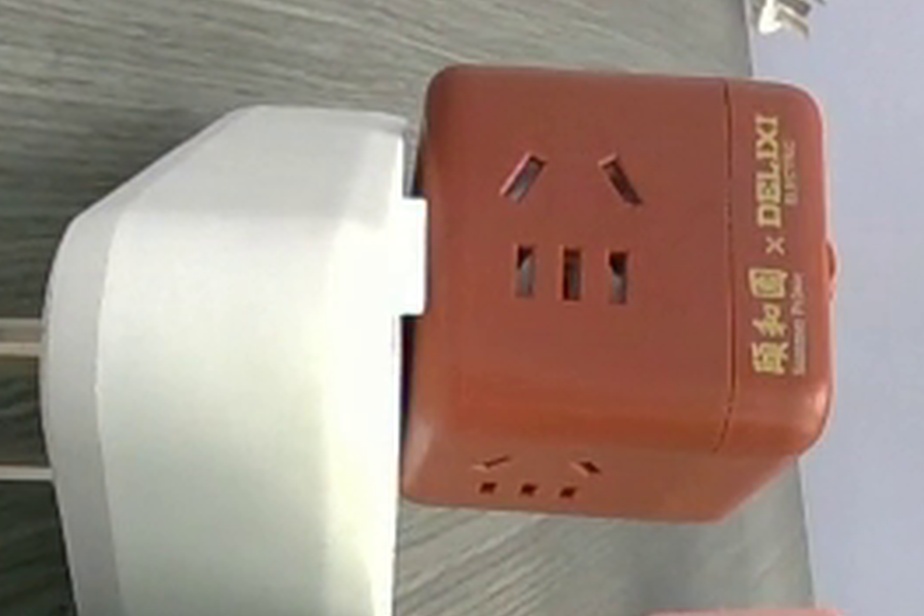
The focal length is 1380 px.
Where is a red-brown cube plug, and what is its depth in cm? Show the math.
Pixel: (621, 330)
Edges: (611, 517), (634, 76)
Size in the image = sqrt((634 - 611)^2 + (517 - 76)^2) = 442 px
Physical size ≈ 6.4 cm
Distance from the camera = focal length * physical size / size in the image = 1380 * 6.4 / 442 = 20.0 cm
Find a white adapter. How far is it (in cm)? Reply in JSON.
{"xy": [218, 344], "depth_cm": 12.3}
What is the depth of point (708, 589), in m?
0.50
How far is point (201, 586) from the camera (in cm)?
13.7
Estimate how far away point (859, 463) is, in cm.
69.0
